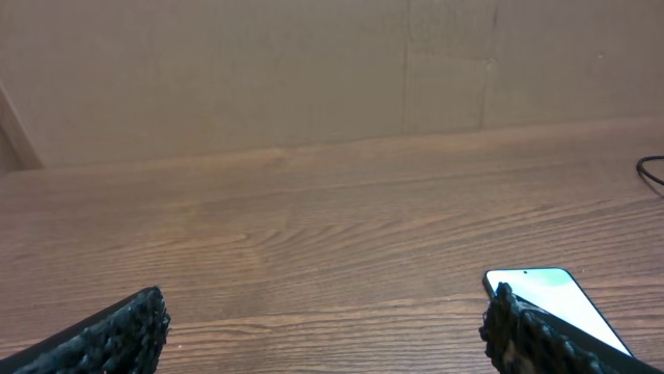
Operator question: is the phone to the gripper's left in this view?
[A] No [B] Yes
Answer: [A]
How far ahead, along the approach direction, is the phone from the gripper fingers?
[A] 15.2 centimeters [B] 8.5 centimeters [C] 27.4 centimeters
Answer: [A]
